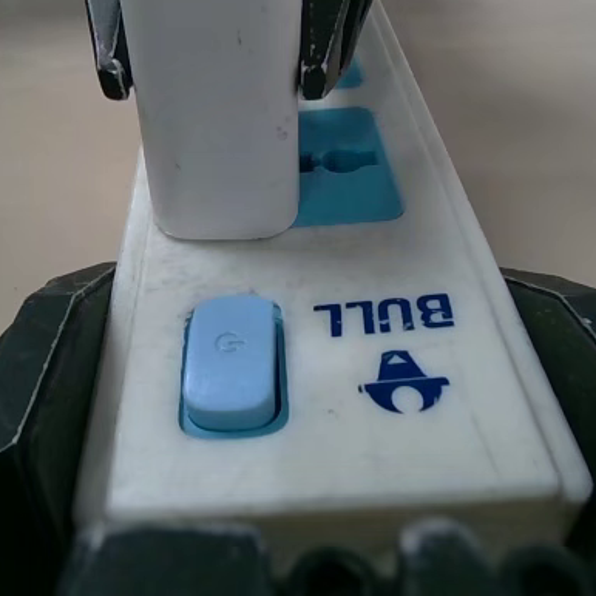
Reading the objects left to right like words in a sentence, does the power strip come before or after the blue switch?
After

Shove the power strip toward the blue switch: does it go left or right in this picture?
Left

